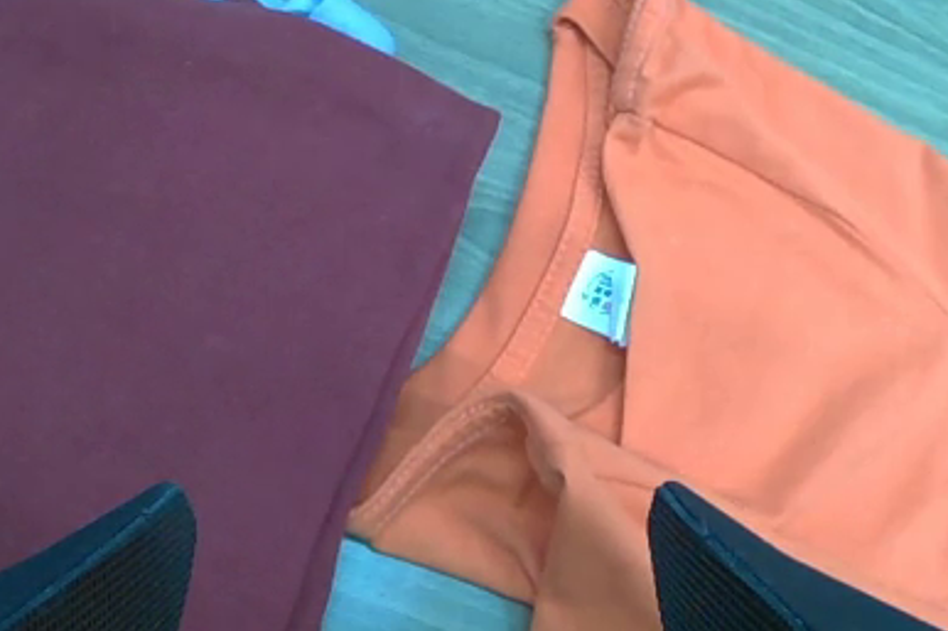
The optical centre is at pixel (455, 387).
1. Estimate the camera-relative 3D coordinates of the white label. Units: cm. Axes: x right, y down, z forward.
(4.9, -3.1, 32.8)
